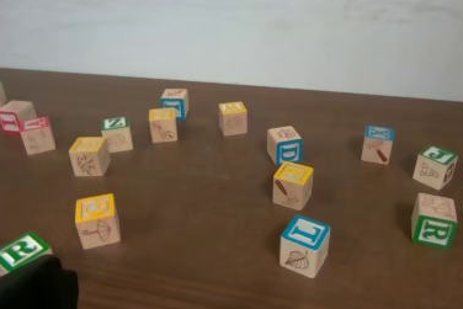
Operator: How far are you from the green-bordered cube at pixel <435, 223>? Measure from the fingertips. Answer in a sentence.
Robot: The green-bordered cube at pixel <435, 223> sits 11.1in from the gripper's fingertips.
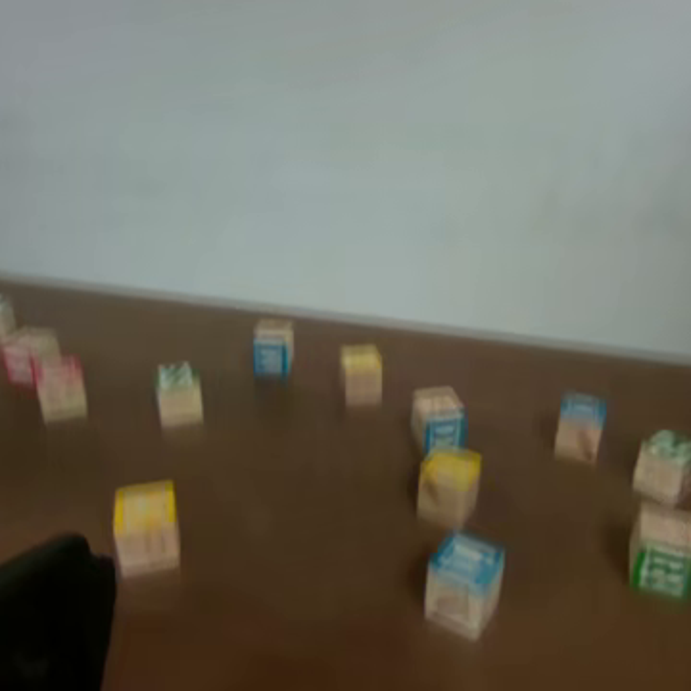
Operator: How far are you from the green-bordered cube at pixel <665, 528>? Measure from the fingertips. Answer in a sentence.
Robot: The green-bordered cube at pixel <665, 528> sits 11.9in from the gripper's fingertips.
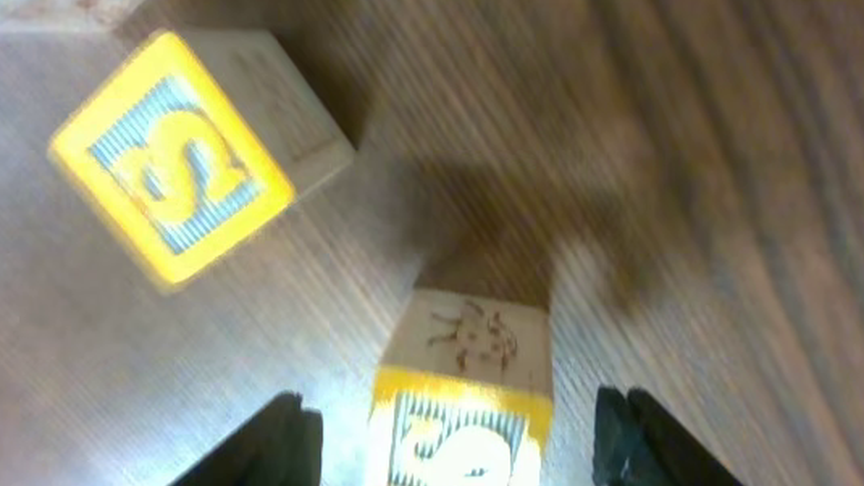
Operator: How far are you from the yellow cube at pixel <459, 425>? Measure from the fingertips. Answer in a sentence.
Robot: The yellow cube at pixel <459, 425> sits 0.4in from the gripper's fingertips.
